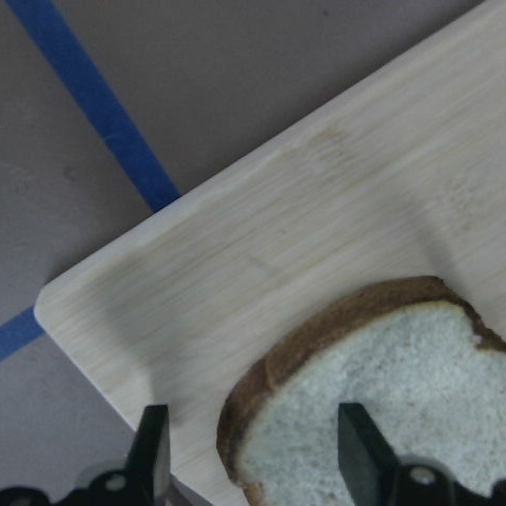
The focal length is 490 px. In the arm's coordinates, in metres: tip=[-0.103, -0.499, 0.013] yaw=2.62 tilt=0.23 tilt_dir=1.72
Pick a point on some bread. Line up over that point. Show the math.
Bread: at (402, 348)
Going straight down, the gripper lands at: (252, 430)
Error right in the picture ≈ 0.042 m
Error up in the picture ≈ 0.032 m
Picture right, in the arm's axes = (cos(yaw), sin(yaw)) = (cos(2.62), sin(2.62)) = (-0.867, 0.498)
Picture up, in the arm's axes = (-sin(yaw), cos(yaw)) = (-0.498, -0.867)
Move = error right * picture right + error up * picture up = 0.042 * (-0.867, 0.498) + 0.032 * (-0.498, -0.867) = (-0.052, -0.007) m
New position = tip + move = (-0.103, -0.499) + (-0.052, -0.007) = (-0.155, -0.506) m
Distance to move = sqrt((-0.052)^2 + (-0.007)^2) = 0.052 m
Lined up before moving (within 0.02 m)? 0.052 >= 0.02, so no
